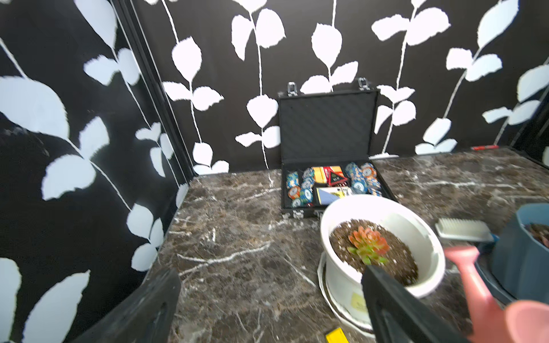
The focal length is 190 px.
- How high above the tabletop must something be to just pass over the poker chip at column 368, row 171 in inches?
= 1.4
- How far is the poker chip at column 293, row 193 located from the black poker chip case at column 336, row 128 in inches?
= 9.3
